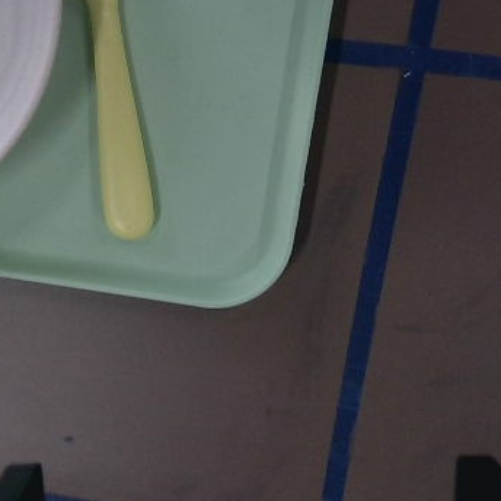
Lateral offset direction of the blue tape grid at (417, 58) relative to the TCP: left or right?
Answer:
right
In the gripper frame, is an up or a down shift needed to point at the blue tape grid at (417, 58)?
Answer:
Shift up.
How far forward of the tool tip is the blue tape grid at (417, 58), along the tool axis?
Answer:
Looks like 13.3 cm.
